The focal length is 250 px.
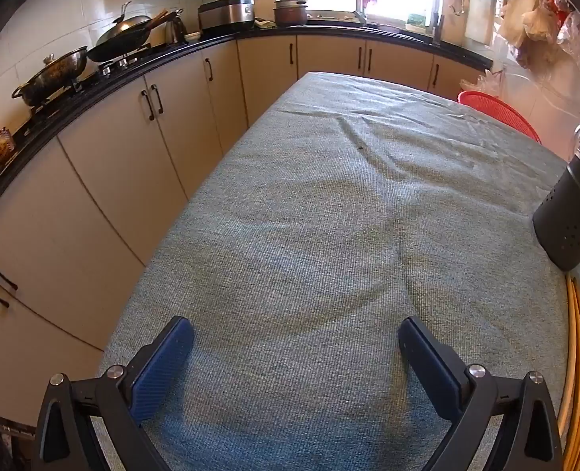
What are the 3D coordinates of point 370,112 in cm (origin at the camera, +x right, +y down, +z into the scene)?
(9.8, -15.5, 26.6)

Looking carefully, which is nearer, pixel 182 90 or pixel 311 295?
pixel 311 295

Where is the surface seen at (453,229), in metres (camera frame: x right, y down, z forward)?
(0.116, -0.006, 0.147)

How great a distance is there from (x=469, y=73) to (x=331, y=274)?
1.46 metres

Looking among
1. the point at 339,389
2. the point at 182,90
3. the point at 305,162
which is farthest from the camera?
the point at 182,90

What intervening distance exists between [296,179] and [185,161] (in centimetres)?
100.5

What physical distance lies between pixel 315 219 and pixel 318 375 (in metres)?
0.09

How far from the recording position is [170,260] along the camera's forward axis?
135mm

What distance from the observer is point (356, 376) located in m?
0.10

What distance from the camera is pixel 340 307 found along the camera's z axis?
0.12 metres

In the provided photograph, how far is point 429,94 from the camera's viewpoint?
349 millimetres

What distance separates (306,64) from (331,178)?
1304 millimetres

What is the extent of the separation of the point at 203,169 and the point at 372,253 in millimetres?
1198

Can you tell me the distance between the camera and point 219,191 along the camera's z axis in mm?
173

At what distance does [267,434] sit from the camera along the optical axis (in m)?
0.08

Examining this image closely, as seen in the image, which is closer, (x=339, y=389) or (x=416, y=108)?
(x=339, y=389)

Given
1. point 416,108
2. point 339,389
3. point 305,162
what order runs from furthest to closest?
point 416,108 → point 305,162 → point 339,389

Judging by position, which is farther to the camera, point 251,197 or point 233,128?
point 233,128

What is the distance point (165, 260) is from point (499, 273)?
8.73 inches

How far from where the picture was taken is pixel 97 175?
1.866 ft

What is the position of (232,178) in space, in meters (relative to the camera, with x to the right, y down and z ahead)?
(-0.044, -0.044, 0.182)

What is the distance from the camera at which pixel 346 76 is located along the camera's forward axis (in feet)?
1.25

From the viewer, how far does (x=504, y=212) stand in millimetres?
159
